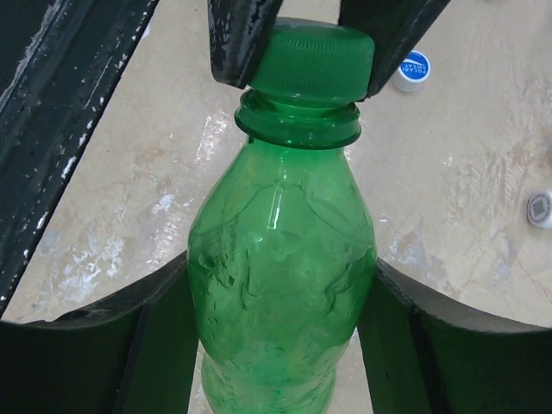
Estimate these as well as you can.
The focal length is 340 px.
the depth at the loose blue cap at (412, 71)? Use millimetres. ~277mm
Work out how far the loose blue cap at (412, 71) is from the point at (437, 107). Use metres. ~0.040m
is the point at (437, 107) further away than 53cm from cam no
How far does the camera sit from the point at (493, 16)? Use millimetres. ~309mm
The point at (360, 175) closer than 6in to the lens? no
